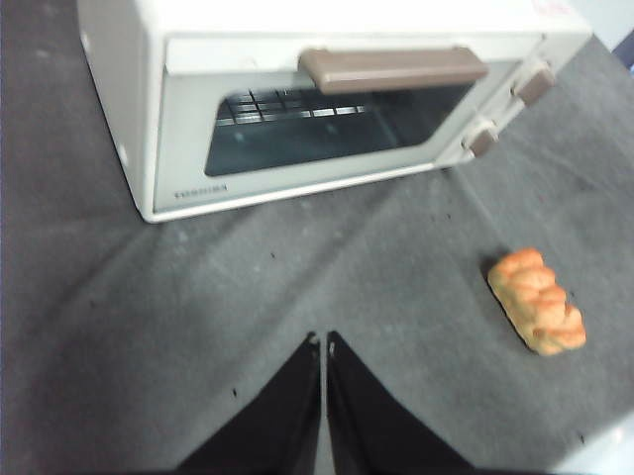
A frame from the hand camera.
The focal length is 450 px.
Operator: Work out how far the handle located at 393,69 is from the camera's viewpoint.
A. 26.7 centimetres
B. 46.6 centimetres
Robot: A
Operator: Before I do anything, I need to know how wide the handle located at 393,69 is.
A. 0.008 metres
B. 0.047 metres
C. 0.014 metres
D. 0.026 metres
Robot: D
